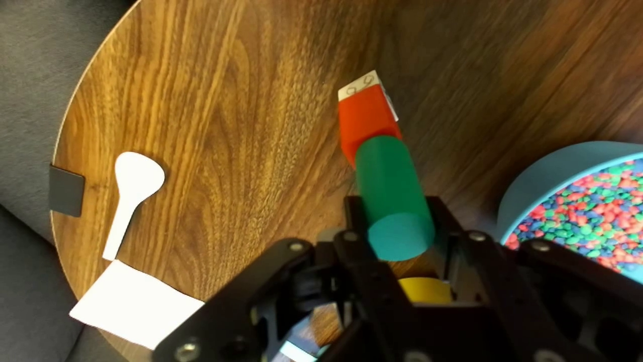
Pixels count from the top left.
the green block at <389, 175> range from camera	16cm
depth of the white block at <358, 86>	25cm
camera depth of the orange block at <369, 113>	21cm
